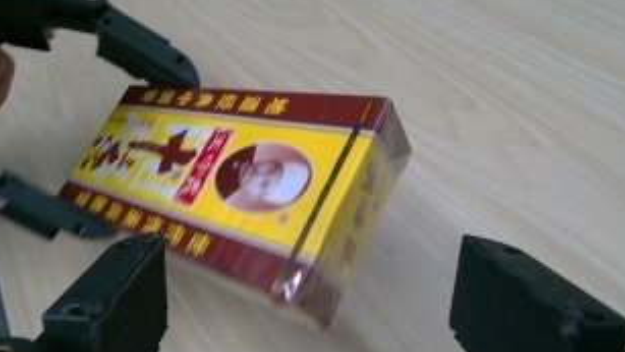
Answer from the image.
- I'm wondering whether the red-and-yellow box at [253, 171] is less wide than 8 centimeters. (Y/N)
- Y
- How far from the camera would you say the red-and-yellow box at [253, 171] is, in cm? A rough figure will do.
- Depth: 12 centimeters.
